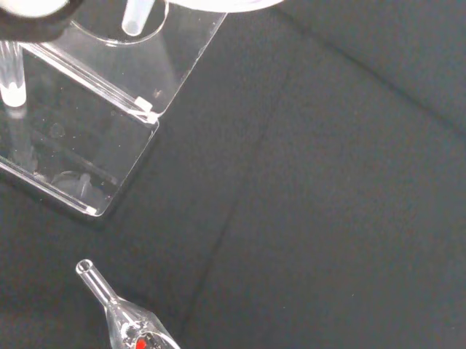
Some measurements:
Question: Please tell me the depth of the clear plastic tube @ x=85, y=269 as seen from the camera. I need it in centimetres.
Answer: 31.8 cm

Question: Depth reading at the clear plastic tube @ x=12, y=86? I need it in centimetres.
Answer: 30.9 cm

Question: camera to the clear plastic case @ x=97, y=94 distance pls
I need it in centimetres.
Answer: 36.3 cm

